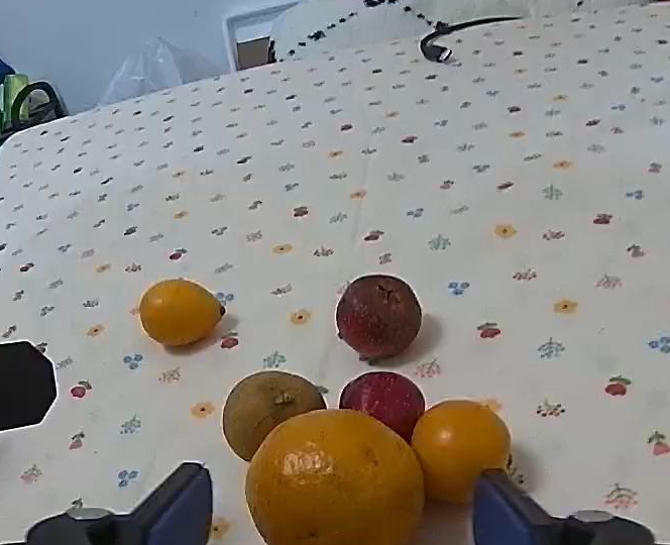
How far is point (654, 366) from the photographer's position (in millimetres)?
196

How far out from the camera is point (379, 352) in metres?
0.225

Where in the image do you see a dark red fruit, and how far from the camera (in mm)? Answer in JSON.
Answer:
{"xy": [376, 316], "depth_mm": 222}

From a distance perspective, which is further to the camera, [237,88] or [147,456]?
[237,88]

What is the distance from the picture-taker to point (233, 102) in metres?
0.475

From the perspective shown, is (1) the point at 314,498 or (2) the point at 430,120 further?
(2) the point at 430,120

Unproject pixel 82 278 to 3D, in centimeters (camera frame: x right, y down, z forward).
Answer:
(-11.4, 0.2, 32.7)

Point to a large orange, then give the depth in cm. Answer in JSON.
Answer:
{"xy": [334, 492], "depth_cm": 14.7}

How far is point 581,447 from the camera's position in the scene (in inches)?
7.11

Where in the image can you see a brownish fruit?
[271,415]

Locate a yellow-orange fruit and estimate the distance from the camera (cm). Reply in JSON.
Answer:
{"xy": [177, 313], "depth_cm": 25.3}

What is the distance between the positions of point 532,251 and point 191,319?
12.0cm

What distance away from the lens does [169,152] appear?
0.429 m

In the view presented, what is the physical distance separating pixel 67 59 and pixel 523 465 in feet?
6.158

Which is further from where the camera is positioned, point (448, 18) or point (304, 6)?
point (304, 6)

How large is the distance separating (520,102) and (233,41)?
58.03 inches

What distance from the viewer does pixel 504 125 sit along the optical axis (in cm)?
34.9

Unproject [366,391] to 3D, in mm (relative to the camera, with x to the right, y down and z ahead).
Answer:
(8, 30, 188)

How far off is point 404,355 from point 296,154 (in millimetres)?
175

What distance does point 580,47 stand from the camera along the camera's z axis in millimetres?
415

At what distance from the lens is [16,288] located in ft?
1.104

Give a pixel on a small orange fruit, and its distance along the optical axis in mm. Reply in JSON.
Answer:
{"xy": [460, 449], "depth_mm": 167}
